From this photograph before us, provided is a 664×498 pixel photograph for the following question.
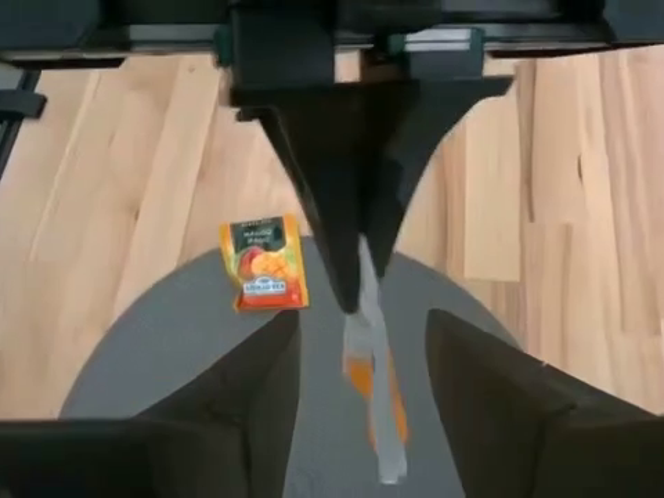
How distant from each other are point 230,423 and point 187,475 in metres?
0.018

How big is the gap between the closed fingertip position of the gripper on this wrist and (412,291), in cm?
23.9

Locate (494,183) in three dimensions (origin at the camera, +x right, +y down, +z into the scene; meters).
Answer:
(0.133, -0.054, 0.369)

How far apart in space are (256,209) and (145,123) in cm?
14.7

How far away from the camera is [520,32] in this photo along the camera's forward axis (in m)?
0.128

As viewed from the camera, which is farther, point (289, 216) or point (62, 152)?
point (62, 152)

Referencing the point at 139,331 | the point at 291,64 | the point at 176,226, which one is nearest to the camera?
the point at 291,64

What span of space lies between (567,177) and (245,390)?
0.371 metres

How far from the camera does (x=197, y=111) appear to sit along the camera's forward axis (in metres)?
0.421

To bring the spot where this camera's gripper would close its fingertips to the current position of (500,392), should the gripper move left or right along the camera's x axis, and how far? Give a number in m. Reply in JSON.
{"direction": "right", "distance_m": 0.018}

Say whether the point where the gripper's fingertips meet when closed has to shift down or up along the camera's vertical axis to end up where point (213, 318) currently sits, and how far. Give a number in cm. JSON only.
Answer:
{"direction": "down", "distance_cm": 3.6}

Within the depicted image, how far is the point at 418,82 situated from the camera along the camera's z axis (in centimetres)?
10.8

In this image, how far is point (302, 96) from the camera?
102mm

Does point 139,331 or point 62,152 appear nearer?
point 139,331

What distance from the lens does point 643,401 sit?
304mm

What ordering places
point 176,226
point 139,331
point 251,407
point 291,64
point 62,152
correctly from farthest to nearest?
point 62,152
point 176,226
point 139,331
point 291,64
point 251,407

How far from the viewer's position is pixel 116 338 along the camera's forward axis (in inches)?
13.85

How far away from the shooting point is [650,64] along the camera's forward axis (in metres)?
0.392

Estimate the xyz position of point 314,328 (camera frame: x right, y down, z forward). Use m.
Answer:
(-0.013, 0.060, 0.340)

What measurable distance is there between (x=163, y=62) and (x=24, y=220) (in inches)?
7.89

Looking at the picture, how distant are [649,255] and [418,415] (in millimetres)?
212

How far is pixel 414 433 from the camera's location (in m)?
0.309

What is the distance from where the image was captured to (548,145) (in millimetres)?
375

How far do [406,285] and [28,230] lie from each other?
1.103 feet

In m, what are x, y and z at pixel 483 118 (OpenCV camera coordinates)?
(0.131, -0.113, 0.390)

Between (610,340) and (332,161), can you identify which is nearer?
(332,161)

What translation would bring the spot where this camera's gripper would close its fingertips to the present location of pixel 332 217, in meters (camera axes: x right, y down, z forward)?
(-0.009, -0.028, 0.015)
